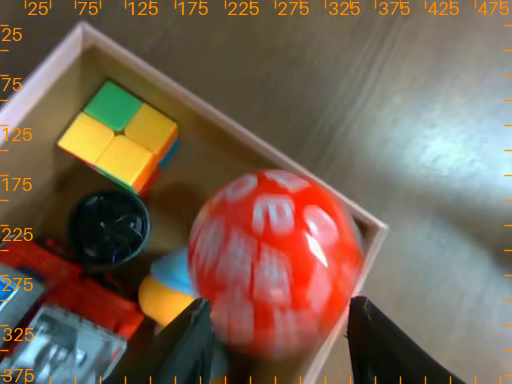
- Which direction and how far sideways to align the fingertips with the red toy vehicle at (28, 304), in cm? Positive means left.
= 12.4
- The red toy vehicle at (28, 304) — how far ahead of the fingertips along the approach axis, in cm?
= 5.5
